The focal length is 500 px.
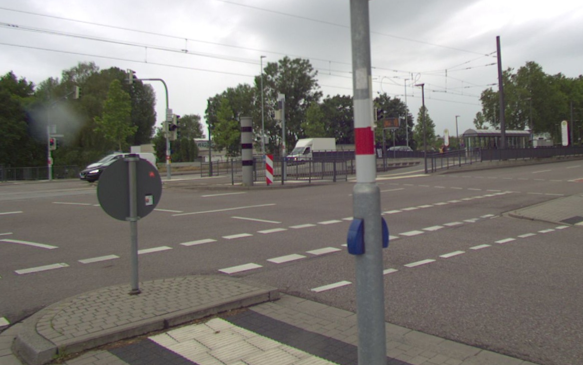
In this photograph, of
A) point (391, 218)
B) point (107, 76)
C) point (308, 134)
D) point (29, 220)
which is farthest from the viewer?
point (107, 76)

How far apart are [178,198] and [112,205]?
2238 millimetres

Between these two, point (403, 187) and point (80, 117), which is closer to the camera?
point (403, 187)

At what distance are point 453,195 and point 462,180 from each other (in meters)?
7.40

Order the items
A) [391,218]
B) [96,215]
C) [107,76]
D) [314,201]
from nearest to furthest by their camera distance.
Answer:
[391,218] < [96,215] < [314,201] < [107,76]

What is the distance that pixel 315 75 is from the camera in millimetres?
76878

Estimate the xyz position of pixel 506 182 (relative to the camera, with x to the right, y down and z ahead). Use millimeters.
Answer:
(9048, 43, 20163)

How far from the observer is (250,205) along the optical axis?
540 inches

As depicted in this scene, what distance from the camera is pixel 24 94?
80047mm

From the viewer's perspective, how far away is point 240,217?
11.5 m

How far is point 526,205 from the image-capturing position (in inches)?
480

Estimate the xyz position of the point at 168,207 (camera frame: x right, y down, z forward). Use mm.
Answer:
(-3125, 610, 13546)

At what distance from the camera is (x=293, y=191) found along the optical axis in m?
17.8

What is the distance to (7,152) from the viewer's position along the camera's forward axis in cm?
6537

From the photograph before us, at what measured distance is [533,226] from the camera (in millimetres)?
9146

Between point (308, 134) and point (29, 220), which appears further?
point (308, 134)

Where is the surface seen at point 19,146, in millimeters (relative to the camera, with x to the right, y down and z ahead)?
(-35507, -4886, 70785)

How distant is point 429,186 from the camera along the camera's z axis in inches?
746

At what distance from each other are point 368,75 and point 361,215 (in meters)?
32.2

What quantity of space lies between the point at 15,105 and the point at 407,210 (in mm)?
67317

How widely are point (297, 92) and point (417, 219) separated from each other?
69.1 metres

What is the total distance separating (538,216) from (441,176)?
1549 centimetres
